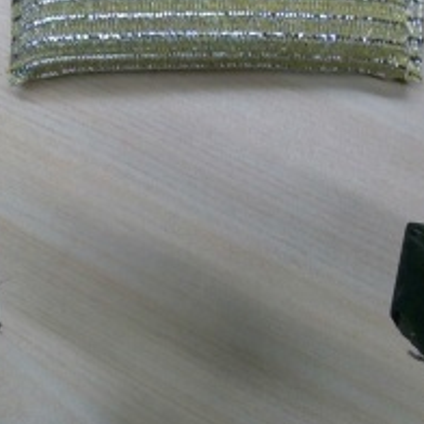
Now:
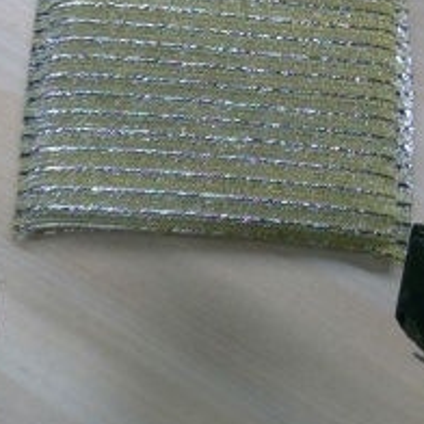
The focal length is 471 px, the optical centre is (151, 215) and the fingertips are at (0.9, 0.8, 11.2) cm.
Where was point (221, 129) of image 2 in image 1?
out of view
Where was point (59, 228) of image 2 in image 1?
[57, 66]
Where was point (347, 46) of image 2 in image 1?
out of view
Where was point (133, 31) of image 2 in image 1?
out of view
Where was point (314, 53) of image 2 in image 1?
out of view
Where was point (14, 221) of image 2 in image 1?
[10, 66]
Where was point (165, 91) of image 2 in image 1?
out of view
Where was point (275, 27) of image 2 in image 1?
out of view
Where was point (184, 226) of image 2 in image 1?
[186, 48]
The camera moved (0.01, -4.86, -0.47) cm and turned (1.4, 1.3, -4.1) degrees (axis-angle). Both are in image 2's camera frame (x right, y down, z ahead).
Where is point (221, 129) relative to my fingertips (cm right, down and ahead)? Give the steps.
Same point in image 1: out of view, so can't triangulate
Depth ≈ 14.9 cm
Right of the camera = (x − centre x) × depth ÷ focal length = (221 − 151) × 14.9 ÷ 471 = 2.2 cm
Down from the camera = (y − centre y) × depth ÷ focal length = (129 − 215) × 14.9 ÷ 471 = -2.7 cm
From the fingertips = (right, down, depth) − fingertips = (2.2, -2.7, 14.9) − (0.9, 0.8, 11.2) = (1.3, -3.5, 3.7) cm
Between the fingers? no
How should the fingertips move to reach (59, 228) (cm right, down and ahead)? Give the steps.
Same point in image 1: (57, 66)
Lens distortion: small
With the camera's turn undone = (57, 66) rotated by (-1.4, -1.3, 4.1) degrees = (57, 71)
Disparity in y = 71 − 228 = -157 px
Pixels from centre = 71 − 215 = -144 px
Depth = (focal length × move down − pixels from centre × move ahead) ÷ disparity = (471 × (-4.86) − (-144) × (-0.47)) ÷ (-157) = (-2289.06 − 67.68) ÷ (-157) = -2356.74 ÷ (-157) = 15.0 cm
Right of the camera = (x − centre x) × depth ÷ focal length = (59 − 151) × 15.0 ÷ 471 = -2.9 cm
Down from the camera = (y − centre y) × depth ÷ focal length = (228 − 215) × 15.0 ÷ 471 = 0.4 cm
From the fingertips = (right, down, depth) − fingertips = (-2.9, 0.4, 15.0) − (0.9, 0.8, 11.2) = (-3.8, -0.4, 3.8) cm
Between the fingers? no
